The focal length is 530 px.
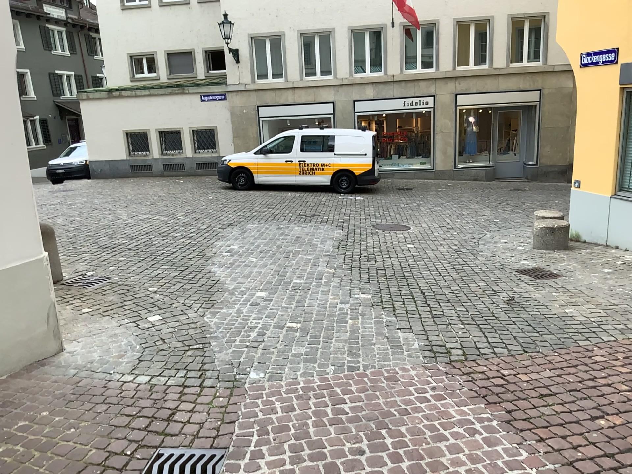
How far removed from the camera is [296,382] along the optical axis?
3498 mm

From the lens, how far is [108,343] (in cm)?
407

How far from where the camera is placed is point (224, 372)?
3.63 m

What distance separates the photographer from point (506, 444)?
273 centimetres

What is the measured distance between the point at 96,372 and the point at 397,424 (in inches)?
81.1

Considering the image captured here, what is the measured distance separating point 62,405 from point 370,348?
85.0 inches

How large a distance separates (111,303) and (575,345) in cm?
402

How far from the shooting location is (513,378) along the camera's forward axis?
3525 millimetres

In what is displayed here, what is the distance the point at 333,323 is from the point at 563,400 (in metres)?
1.91

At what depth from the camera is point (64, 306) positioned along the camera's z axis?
485 centimetres

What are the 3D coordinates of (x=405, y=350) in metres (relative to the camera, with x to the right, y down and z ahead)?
(0.72, 0.86, 4.01)

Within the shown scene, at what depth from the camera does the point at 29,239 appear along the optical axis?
3693 mm

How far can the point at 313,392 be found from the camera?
335 centimetres

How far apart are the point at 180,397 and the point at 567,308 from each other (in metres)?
3.61

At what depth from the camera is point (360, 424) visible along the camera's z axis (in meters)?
2.94

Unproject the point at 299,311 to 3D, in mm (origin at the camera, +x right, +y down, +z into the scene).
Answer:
(-109, 678, 4824)

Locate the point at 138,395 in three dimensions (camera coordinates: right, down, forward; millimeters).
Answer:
(-1081, 989, 3295)
